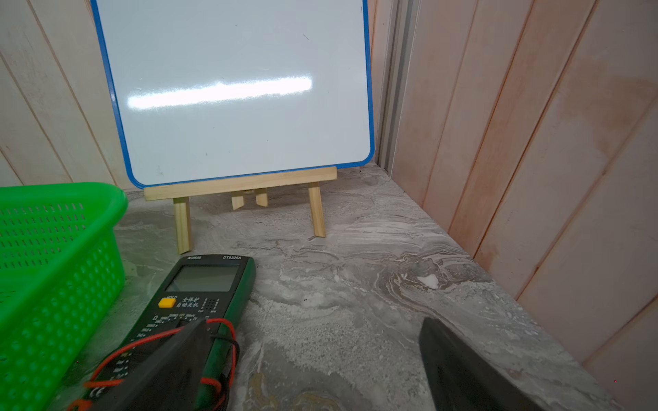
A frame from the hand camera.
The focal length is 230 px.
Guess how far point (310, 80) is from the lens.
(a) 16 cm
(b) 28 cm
(b) 28 cm
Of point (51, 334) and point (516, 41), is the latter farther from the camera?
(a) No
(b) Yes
(b) Yes
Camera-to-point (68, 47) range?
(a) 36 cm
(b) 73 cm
(a) 36 cm
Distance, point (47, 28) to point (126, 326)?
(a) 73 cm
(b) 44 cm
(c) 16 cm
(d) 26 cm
(b) 44 cm
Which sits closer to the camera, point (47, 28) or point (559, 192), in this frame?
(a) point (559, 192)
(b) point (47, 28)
(a) point (559, 192)
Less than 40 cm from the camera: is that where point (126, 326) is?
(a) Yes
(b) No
(a) Yes
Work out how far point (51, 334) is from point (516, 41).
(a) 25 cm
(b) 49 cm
(b) 49 cm
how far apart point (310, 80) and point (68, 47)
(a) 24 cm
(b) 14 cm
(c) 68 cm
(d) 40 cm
(d) 40 cm
